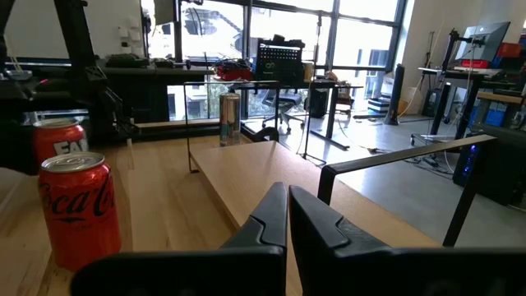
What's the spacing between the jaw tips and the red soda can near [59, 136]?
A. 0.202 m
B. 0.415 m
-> B
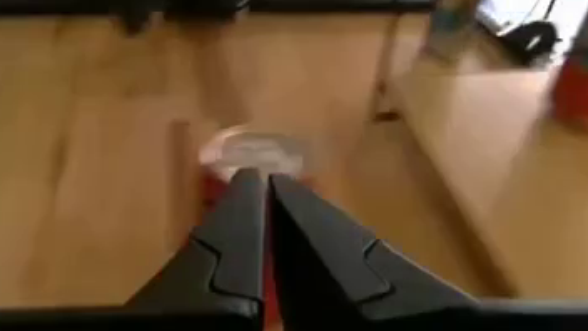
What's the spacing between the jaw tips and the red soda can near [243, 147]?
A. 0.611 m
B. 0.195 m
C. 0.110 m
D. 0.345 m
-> B
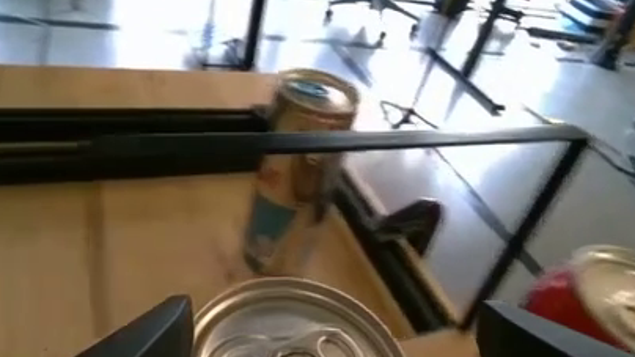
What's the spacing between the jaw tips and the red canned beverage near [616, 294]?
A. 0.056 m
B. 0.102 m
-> B
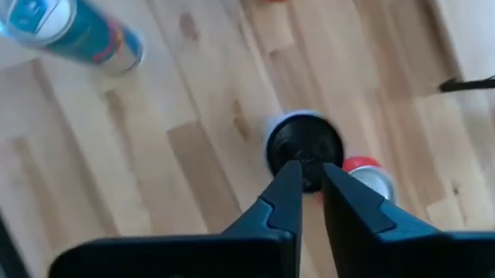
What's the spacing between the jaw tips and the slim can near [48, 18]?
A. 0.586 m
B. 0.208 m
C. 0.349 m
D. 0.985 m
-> B
